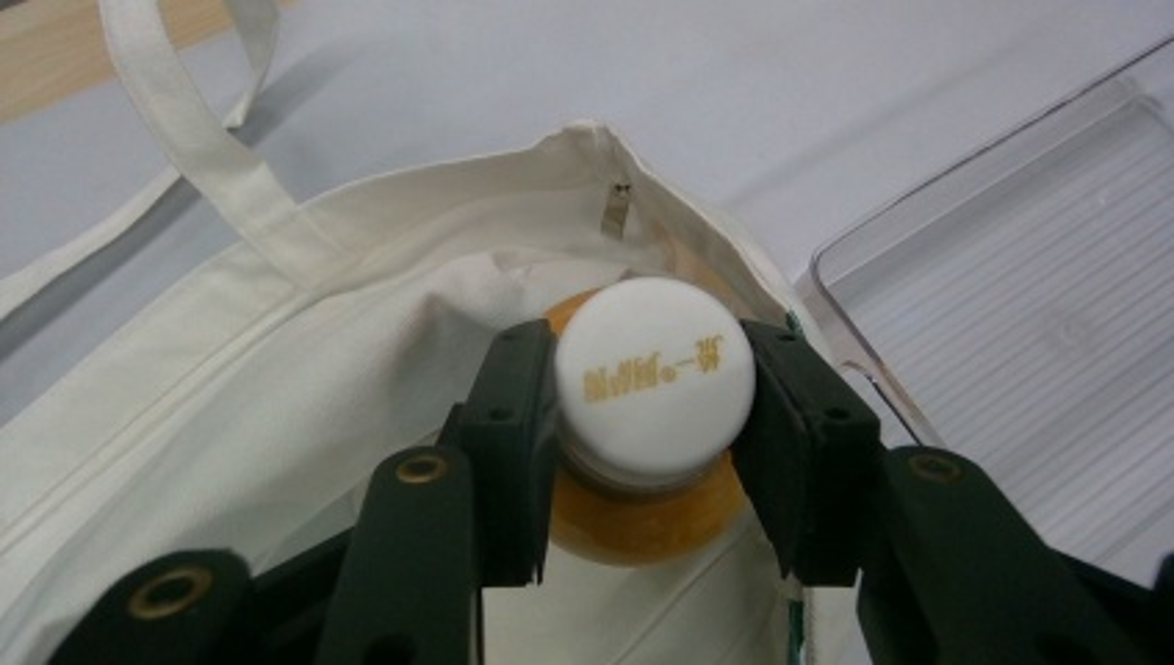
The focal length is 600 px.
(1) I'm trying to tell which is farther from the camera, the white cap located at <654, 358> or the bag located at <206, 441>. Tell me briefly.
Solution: Farther: the bag
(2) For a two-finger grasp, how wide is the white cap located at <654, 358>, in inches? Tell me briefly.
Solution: Somewhere near 1.1 in.
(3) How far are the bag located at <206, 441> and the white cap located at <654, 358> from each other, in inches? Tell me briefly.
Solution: ~5.4 in
